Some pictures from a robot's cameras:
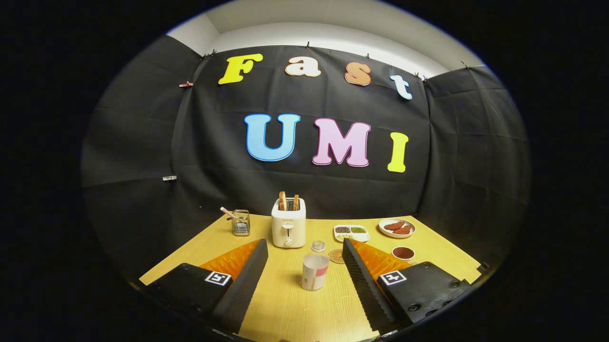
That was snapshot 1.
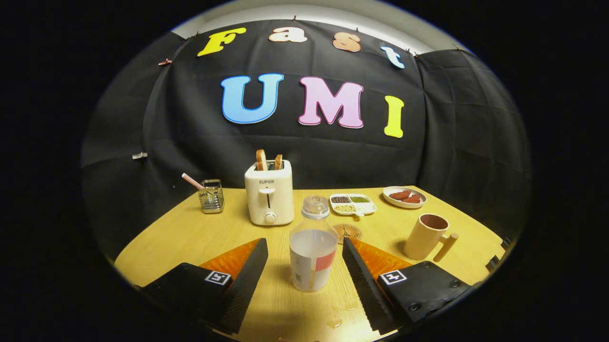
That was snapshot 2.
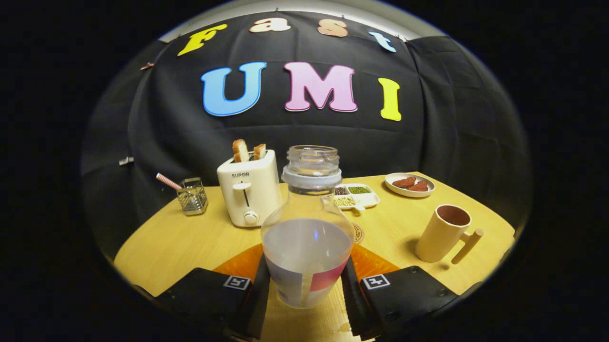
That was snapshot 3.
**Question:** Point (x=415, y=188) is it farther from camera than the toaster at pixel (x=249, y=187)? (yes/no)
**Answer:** yes

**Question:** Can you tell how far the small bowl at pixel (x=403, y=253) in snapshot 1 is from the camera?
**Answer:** 14.4in

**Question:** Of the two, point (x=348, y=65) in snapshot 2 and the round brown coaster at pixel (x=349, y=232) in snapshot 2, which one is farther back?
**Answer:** point (x=348, y=65) in snapshot 2

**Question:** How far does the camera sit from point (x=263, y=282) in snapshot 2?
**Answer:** 7.6in

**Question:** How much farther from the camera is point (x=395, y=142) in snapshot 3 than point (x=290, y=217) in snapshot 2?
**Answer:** 15.3in

